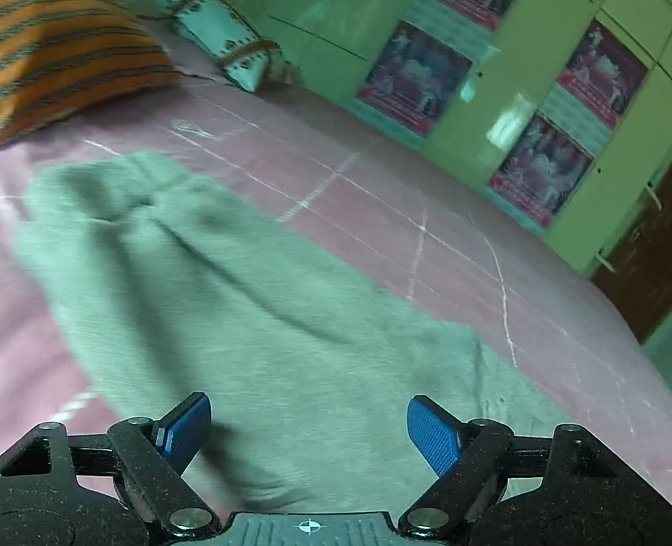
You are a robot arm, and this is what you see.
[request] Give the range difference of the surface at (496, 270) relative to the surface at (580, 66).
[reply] -913 mm
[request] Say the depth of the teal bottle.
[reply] This image doesn't seem to have a teal bottle in it.
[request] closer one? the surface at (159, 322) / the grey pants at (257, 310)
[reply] the surface at (159, 322)
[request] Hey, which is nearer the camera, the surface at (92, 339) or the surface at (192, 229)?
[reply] the surface at (92, 339)
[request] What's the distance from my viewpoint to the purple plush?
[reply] I don't see a purple plush.
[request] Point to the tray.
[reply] I can't find the tray in this picture.
